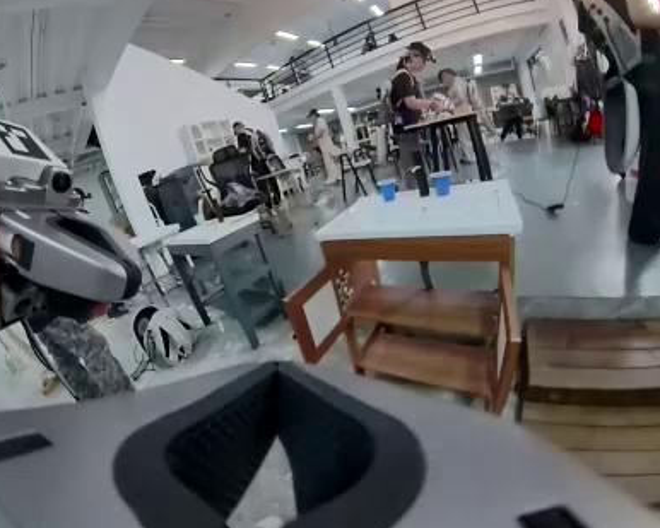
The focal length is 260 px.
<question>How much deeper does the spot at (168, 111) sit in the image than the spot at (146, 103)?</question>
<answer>Approximately 0.40 m.</answer>
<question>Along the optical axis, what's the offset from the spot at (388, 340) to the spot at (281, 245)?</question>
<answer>Approximately 1.23 m.</answer>
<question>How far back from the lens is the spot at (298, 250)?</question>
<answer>Approximately 2.27 m.</answer>
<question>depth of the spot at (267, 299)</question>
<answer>Approximately 1.76 m.</answer>
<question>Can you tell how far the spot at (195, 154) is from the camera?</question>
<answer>Approximately 3.50 m.</answer>
